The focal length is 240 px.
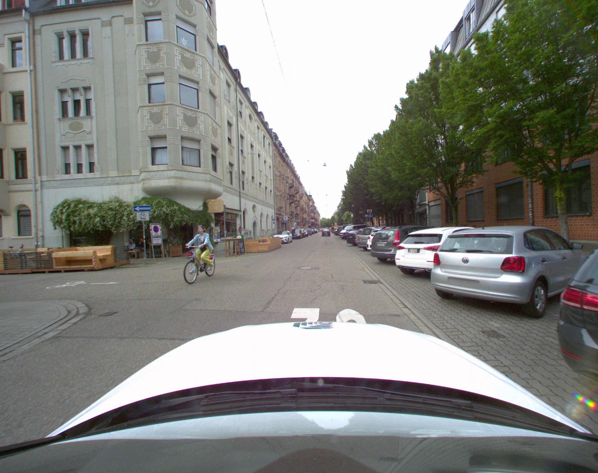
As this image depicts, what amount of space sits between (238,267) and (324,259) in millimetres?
4305

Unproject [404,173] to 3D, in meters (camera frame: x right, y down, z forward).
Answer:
(7.23, -4.26, 16.09)

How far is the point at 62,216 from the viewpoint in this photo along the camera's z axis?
588 inches

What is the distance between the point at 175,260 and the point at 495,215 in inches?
827

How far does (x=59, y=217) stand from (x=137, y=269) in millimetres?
8105

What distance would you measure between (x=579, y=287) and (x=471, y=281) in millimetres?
2323

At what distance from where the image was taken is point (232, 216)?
73.1ft

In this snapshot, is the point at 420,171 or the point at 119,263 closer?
the point at 119,263

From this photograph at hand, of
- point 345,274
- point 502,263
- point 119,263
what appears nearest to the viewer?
point 502,263

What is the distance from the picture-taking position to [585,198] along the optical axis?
10.7 metres

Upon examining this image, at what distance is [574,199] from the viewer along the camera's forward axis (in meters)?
11.1

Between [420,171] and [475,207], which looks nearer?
[420,171]

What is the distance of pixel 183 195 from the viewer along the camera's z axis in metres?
15.2

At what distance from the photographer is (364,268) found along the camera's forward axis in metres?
9.45

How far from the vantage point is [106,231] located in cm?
1555

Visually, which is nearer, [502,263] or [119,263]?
[502,263]

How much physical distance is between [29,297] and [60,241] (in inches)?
501

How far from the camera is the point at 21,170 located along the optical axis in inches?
668

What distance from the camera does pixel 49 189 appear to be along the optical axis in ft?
53.5

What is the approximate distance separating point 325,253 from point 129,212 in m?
11.8

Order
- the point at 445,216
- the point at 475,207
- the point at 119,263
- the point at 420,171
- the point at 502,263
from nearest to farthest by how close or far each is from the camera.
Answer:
the point at 502,263, the point at 119,263, the point at 420,171, the point at 475,207, the point at 445,216

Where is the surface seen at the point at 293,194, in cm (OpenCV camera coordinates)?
(-103, -915, 5277)

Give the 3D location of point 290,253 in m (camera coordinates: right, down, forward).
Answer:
(-0.50, 1.08, 15.34)
